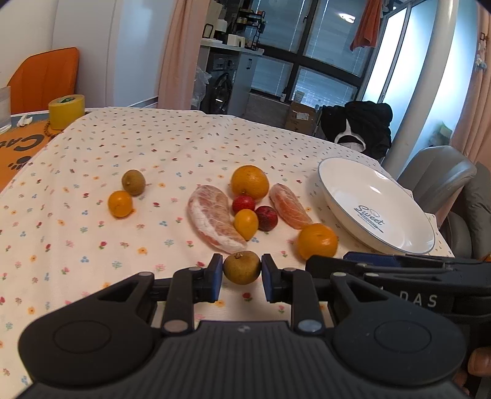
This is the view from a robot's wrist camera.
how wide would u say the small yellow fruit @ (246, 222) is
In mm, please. Measured across, the small yellow fruit @ (246, 222) comes to 24 mm.
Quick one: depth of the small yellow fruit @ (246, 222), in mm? Measured from the camera, the small yellow fruit @ (246, 222) is 212 mm away.
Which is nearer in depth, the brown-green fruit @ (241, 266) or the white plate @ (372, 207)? Between the brown-green fruit @ (241, 266) and the white plate @ (372, 207), the lens is nearest to the brown-green fruit.
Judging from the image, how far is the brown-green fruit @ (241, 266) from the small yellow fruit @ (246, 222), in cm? From the brown-green fruit @ (241, 266) to the small yellow fruit @ (246, 222) it is 8.0 cm.
